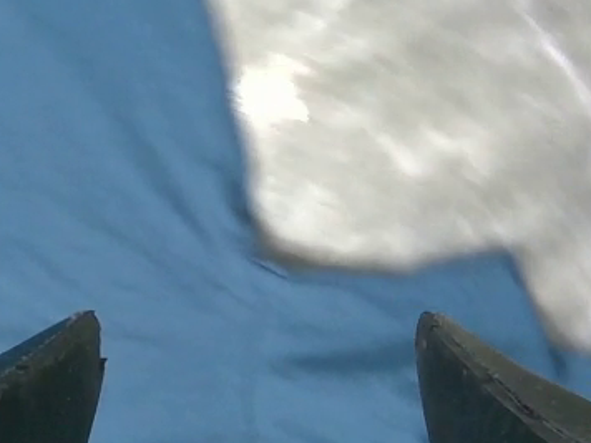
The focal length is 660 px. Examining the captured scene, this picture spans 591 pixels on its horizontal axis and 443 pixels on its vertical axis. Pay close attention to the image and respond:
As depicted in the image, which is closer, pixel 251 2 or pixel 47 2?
pixel 251 2

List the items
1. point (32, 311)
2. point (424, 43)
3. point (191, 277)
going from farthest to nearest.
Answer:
point (32, 311)
point (191, 277)
point (424, 43)

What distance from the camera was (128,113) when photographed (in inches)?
11.15

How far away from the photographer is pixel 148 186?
287 mm

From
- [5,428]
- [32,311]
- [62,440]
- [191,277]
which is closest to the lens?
[5,428]

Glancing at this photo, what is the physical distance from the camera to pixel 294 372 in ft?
0.936

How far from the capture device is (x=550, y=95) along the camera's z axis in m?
0.240

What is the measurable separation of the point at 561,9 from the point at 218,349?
0.195 metres

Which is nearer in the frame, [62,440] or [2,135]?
[62,440]

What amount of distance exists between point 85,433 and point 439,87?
7.06 inches

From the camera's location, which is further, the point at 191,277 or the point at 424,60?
the point at 191,277

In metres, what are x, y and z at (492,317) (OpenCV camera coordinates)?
(0.076, 0.037, 0.253)

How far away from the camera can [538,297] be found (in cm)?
25.5

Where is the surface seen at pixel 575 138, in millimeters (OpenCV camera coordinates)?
(102, -30, 241)

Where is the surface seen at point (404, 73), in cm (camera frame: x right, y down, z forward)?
(4.1, -5.6, 25.2)

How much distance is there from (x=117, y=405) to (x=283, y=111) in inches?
6.52

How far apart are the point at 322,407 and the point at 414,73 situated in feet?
0.476

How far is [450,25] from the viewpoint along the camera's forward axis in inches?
9.63

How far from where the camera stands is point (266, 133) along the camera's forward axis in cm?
27.0

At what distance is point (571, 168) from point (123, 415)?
0.231m

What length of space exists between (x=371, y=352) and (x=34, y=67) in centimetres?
19.4

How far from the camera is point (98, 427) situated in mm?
321

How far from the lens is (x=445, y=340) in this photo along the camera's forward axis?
0.412 feet
